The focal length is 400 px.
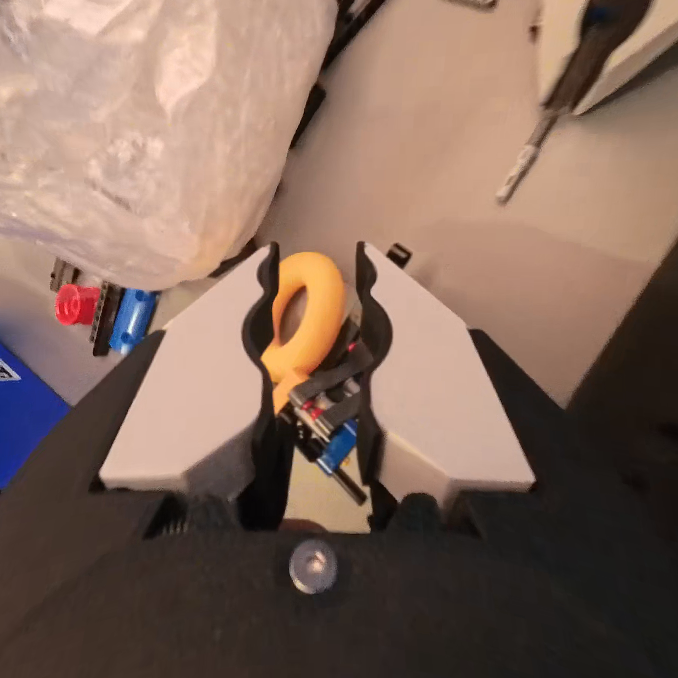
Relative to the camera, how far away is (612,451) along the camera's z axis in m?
0.151

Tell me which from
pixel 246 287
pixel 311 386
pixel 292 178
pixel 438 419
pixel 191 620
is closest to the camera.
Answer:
pixel 191 620

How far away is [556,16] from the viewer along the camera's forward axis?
0.134 m

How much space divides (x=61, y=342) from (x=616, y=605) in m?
0.373

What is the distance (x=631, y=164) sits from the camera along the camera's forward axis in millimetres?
158

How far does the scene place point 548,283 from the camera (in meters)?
0.172

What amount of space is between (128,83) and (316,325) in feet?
0.418

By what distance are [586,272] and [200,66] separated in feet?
0.588

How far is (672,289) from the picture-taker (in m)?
0.145

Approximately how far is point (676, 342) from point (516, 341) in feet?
0.170

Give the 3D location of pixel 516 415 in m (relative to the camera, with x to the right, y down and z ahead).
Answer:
(0.032, 0.013, 0.077)

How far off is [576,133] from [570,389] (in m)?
0.107

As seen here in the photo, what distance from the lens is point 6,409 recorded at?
0.890 ft

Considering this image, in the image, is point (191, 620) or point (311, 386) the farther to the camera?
point (311, 386)

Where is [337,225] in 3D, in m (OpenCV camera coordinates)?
(-0.002, -0.064, 0.212)

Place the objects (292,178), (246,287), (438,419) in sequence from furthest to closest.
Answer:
(292,178) > (246,287) > (438,419)

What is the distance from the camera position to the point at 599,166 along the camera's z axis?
6.38 inches

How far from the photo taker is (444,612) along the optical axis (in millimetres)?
50

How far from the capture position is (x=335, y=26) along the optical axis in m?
0.200

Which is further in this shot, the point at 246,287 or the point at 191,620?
the point at 246,287

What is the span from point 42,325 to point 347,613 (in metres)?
0.382

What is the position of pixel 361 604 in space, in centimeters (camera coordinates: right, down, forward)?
(0.2, 3.0, 5.0)

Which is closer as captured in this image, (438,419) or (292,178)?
(438,419)
